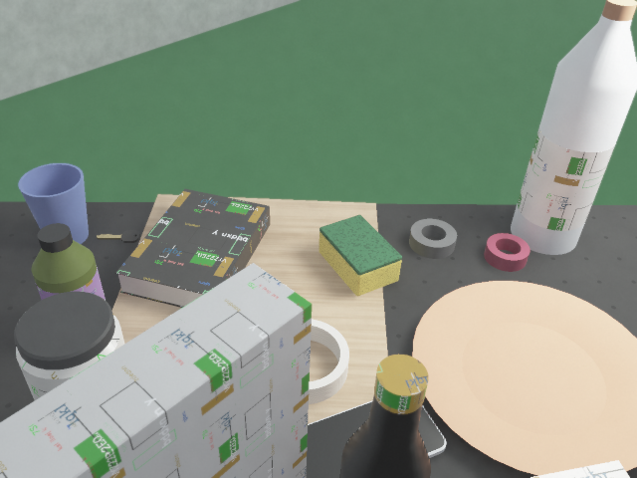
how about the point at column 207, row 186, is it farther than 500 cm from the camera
No

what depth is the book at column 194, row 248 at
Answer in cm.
74.2 cm

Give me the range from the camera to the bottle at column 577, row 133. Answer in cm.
69.6 cm

